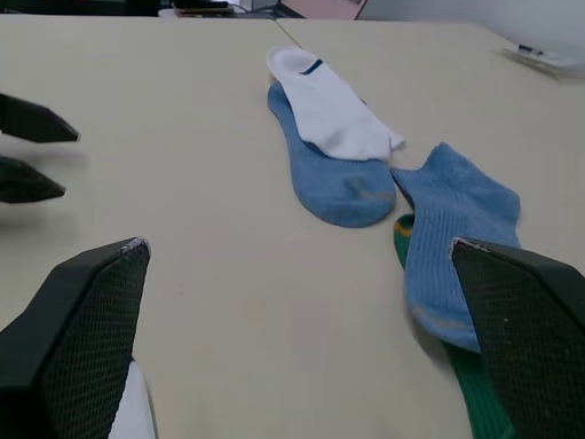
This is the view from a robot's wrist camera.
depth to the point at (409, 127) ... 44.3 cm
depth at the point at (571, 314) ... 6.9 cm
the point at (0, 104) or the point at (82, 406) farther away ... the point at (0, 104)
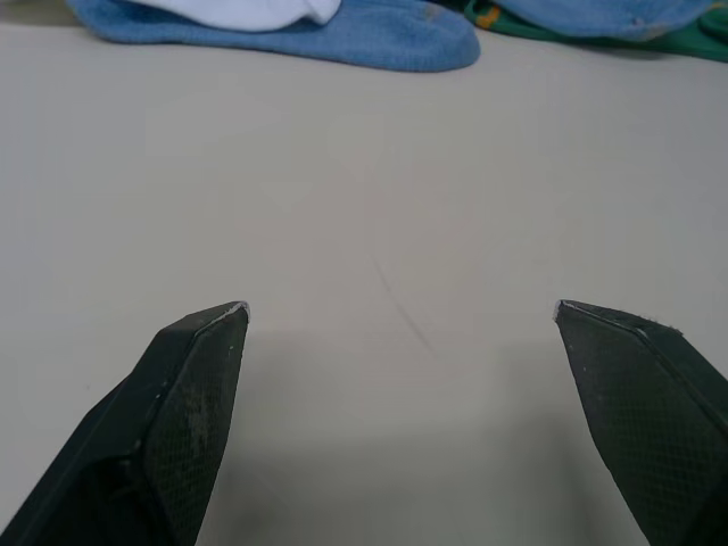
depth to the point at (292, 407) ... 10.4 cm
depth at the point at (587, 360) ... 8.8 cm
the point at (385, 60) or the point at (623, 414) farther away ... the point at (385, 60)
